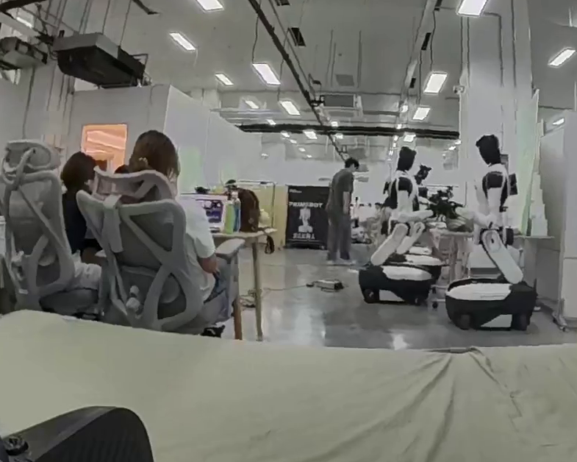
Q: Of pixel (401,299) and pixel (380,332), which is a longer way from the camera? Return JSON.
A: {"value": "pixel (401,299)"}
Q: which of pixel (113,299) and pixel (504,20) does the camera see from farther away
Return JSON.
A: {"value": "pixel (504,20)"}
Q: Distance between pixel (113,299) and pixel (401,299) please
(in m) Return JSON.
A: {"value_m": 2.89}
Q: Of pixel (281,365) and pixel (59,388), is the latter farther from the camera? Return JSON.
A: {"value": false}
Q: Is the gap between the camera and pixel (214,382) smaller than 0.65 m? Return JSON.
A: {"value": false}
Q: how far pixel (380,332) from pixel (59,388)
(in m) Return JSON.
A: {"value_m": 2.61}
